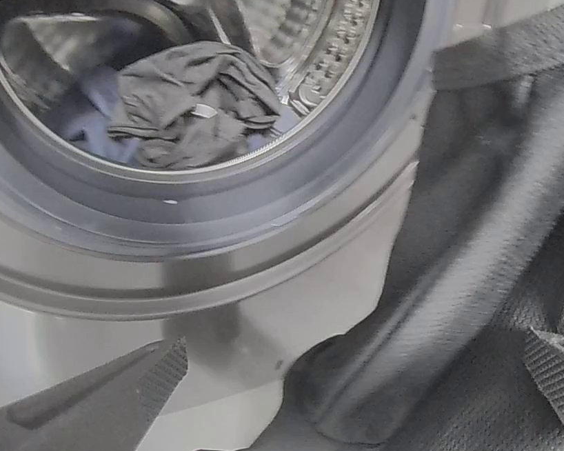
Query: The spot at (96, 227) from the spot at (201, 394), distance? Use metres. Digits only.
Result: 0.293
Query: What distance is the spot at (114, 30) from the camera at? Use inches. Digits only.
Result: 15.4
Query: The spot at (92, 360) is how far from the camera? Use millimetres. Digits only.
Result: 295
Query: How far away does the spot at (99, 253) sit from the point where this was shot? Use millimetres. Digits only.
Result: 236
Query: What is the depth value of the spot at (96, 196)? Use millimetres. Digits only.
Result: 243
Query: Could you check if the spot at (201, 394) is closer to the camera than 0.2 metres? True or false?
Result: False
